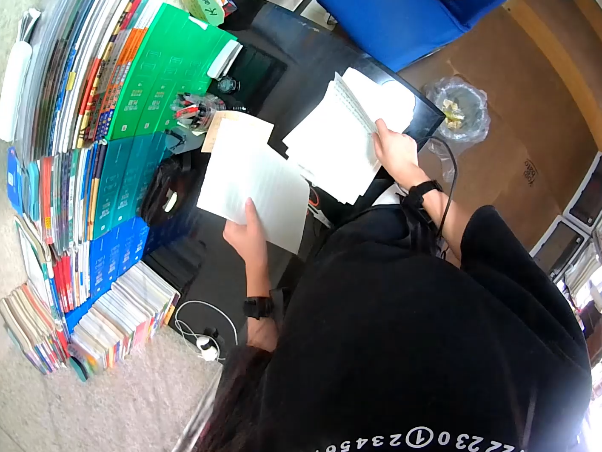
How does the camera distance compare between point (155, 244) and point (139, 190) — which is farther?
point (155, 244)

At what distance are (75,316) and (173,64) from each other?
2.813ft

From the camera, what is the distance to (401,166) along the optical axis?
18.01 inches

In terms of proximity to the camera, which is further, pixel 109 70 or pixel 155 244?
pixel 155 244

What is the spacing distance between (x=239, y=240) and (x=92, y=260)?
0.53 m

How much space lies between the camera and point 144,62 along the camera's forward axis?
1.171 feet

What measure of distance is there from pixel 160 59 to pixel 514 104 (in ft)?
5.31

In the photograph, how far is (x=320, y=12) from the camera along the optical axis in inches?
38.51

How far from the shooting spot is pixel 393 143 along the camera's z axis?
463 mm

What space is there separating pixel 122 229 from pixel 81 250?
17.6cm

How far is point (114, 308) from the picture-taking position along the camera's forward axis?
0.75 metres

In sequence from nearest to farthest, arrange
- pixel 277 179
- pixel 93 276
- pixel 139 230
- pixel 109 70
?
pixel 109 70
pixel 277 179
pixel 93 276
pixel 139 230

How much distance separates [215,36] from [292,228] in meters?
0.50

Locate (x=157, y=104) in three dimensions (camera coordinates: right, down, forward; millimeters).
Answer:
(-330, -280, 489)

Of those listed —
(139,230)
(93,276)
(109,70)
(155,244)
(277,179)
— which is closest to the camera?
(109,70)

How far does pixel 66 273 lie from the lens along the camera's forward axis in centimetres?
48.9

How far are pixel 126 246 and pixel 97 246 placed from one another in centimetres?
19.2

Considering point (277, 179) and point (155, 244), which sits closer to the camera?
point (277, 179)

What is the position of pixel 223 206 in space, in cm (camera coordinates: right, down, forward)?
(-12.8, -3.3, 41.9)

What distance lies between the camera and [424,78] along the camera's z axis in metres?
1.02

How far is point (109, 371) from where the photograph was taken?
74.2 centimetres

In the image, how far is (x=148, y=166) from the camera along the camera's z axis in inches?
24.98

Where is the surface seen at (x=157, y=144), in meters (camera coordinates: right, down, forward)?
(-0.384, -0.219, 0.601)
